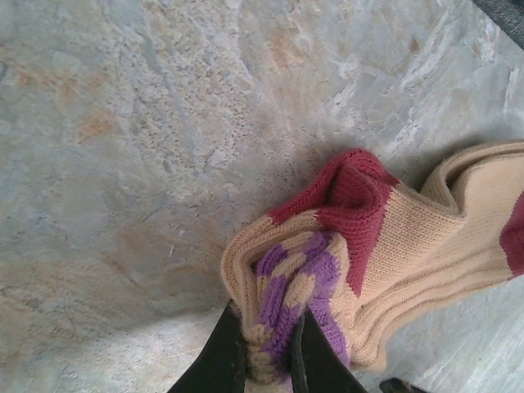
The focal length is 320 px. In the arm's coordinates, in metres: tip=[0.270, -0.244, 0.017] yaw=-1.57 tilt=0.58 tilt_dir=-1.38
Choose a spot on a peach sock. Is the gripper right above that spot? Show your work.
Peach sock: at (409, 237)
Going straight down, the gripper lands at: (245, 287)
Offset right in the image: about 0.057 m
Offset up in the image: about 0.010 m
Image right, in the arm's axes = (cos(yaw), sin(yaw)) = (cos(-1.57), sin(-1.57)) = (0.001, -1.000)
Image up, in the arm's axes = (-sin(yaw), cos(yaw)) = (1.000, 0.001)
Move = offset right * image right + offset up * image up = 0.057 * (0.001, -1.000) + 0.010 * (1.000, 0.001) = (0.010, -0.057) m
Target = tip + move = (0.270, -0.244) + (0.010, -0.057) = (0.280, -0.301) m
Distance to move = sqrt(0.010^2 + (-0.057)^2) = 0.058 m
Lined up (within 0.02 m)? 0.058 >= 0.02, so no
